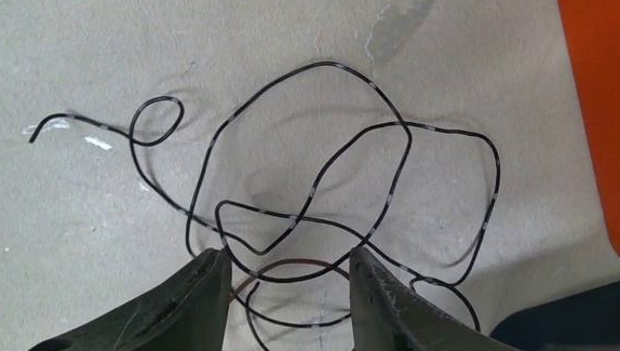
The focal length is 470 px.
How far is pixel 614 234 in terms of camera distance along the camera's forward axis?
186 mm

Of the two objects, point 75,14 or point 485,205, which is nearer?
point 75,14

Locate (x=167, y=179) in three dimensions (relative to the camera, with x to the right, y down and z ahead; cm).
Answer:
(-5.4, 0.2, 17.6)

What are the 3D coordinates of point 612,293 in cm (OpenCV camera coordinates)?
(12.5, 4.8, 18.8)

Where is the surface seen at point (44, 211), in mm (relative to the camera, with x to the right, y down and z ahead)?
(-101, 14, 175)

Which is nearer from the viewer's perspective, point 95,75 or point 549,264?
point 95,75

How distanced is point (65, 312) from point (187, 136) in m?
0.086

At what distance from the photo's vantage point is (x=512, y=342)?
0.592ft

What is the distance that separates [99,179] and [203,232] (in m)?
0.043

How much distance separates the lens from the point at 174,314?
3.48 inches

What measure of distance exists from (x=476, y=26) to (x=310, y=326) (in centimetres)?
13.4

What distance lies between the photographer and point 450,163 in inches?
7.13

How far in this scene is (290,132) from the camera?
0.576 feet

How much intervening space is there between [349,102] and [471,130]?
49 millimetres

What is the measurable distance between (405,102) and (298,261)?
0.075m

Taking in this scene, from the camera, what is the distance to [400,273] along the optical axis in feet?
0.618

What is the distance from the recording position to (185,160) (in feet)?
0.574

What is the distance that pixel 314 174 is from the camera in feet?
0.587

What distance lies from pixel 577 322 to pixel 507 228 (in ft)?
0.143

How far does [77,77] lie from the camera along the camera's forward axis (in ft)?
0.550
